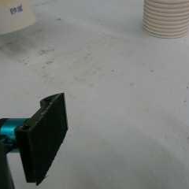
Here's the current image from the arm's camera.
How far does the camera sit from the point at x=47, y=127? 0.08 meters.
I'm wondering how far the point at x=122, y=45 is from the held cup near x=6, y=13. 0.14 meters.
Distance of the held cup near x=6, y=13 from the lens? 0.21 meters.
Could you tell me how far apart the point at x=47, y=127 and the point at x=125, y=147 really are? 0.07 meters.
Kindly provide the distance between the point at x=136, y=54 and the point at x=1, y=22. 0.16 meters.
What's farther from the viewpoint: the point at x=125, y=147 or the point at x=112, y=65? The point at x=112, y=65.
What's nearer the camera in this picture, the point at x=86, y=12 or the point at x=122, y=45? The point at x=122, y=45.
